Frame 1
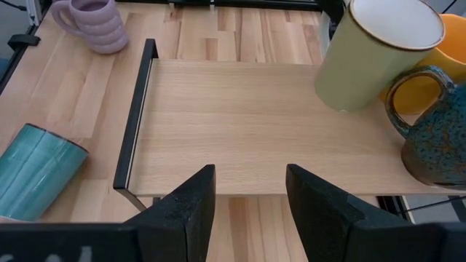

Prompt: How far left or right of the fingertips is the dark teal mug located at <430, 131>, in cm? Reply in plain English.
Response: About 19.0 centimetres right, I think.

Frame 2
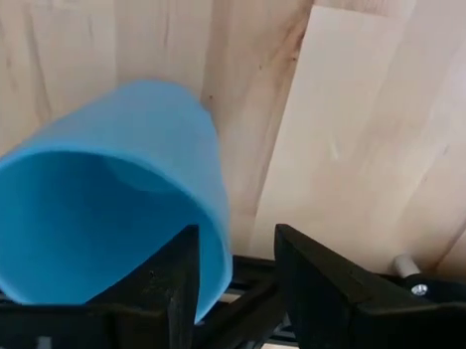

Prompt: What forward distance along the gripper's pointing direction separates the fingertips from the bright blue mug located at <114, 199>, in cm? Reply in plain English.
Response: Approximately 6.8 centimetres.

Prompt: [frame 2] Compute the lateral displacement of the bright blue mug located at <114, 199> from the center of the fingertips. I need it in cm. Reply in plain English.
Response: I'd say 6.4 centimetres left.

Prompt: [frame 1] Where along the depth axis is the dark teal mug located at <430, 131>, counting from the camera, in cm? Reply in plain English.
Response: Depth: 23.6 centimetres.

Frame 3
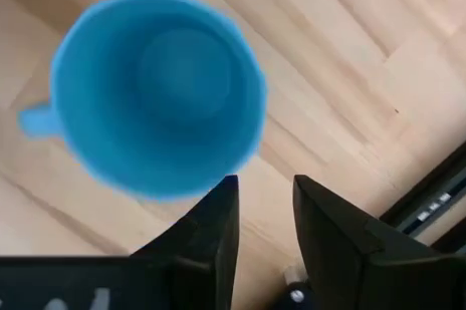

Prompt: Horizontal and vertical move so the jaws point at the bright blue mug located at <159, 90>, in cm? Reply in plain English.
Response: Roughly 6.6 centimetres left and 0.2 centimetres up.

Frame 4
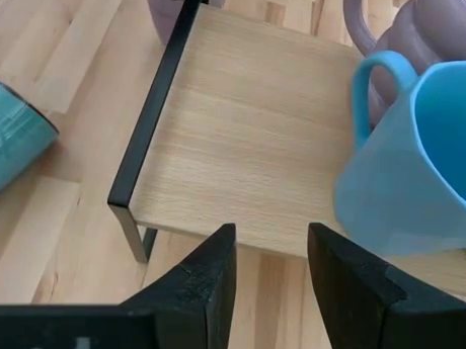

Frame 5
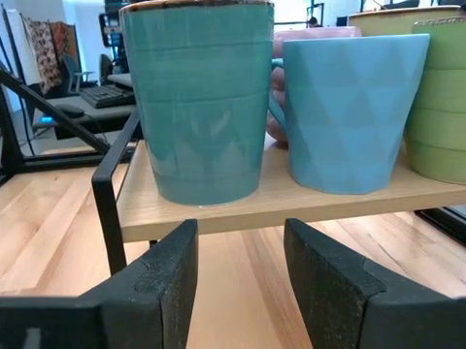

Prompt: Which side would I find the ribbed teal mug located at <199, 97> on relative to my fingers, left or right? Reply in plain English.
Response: Confirmed: left.

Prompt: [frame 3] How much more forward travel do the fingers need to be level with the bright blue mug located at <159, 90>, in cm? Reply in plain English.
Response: 12.9 centimetres in the pointing direction.

